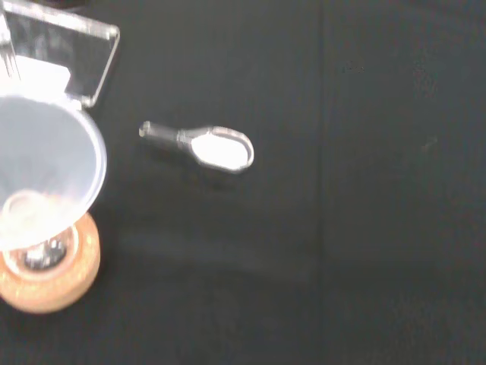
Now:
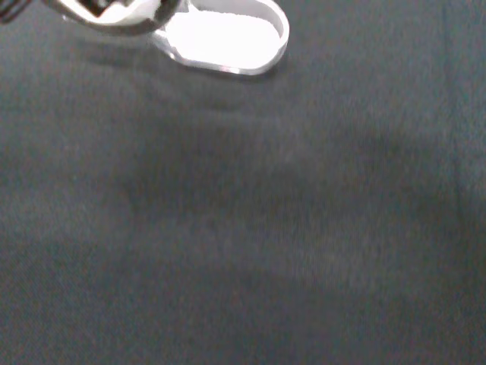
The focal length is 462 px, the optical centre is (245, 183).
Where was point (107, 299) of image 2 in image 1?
[179, 279]
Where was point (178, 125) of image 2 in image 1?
[200, 197]
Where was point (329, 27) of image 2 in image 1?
[269, 147]
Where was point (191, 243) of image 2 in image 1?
[212, 255]
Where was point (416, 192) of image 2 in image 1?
[304, 234]
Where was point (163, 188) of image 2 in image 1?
[197, 229]
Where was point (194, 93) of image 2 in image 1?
[206, 180]
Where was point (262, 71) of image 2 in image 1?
[238, 170]
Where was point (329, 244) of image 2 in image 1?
[269, 257]
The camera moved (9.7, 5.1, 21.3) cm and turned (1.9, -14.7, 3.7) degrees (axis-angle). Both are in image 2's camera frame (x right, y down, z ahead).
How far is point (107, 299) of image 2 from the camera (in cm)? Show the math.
In image 1: (179, 279)
Lens distortion: small
With the camera's turn undone = (179, 279) rotated by (-1.9, 14.7, -3.7) degrees = (305, 295)
Disparity in x = 305 - 107 = 198 px
Pixels from centre = 305 - 245 = 60 px
Depth = (focal length * move right - pixels from centre * move ahead) / disparity = (462 * 9.7 - 60 * 21.3) / 198 = (4481.4 - 1278) / 198 = 3203.4 / 198 = 16.2 cm
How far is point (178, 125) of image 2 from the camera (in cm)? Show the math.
In image 1: (200, 197)
Lens distortion: small
With the camera's turn undone = (200, 197) rotated by (-1.9, 14.7, -3.7) degrees = (321, 212)
Disparity in x = 321 - 178 = 143 px
Pixels from centre = 321 - 245 = 76 px
Depth = (focal length * move right - pixels from centre * move ahead) / disparity = (462 * 9.7 - 76 * 21.3) / 143 = (4481.4 - 1618.8) / 143 = 2862.6 / 143 = 20.0 cm
